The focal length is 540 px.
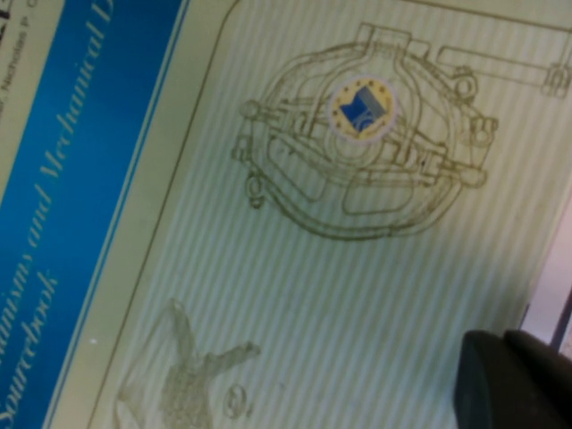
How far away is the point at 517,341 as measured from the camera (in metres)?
0.108

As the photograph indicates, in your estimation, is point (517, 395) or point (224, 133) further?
point (224, 133)

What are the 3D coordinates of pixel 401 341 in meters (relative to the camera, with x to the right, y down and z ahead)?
(0.029, 0.028, 0.134)

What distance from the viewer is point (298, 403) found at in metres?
0.141

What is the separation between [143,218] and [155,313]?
0.091ft

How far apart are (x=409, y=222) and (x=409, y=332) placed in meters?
0.027

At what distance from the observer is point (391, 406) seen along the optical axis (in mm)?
134

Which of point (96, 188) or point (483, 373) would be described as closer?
point (483, 373)

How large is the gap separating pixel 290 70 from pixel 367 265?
0.057m

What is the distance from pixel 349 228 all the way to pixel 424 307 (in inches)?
1.06

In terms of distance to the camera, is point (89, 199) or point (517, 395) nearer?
point (517, 395)

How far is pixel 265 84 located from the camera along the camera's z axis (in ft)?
0.488

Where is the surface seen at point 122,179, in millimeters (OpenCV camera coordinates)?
(-48, -14, 161)

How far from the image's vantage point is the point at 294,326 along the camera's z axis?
5.60 inches

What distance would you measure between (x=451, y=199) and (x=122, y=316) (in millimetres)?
97

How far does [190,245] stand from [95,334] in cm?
4.0

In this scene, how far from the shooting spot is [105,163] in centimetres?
16.3

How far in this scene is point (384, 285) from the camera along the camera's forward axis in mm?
136

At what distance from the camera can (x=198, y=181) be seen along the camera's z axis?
0.154m

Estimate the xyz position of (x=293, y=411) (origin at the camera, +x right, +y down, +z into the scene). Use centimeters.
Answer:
(0.2, 4.8, 14.1)

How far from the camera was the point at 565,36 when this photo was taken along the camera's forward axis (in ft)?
0.418
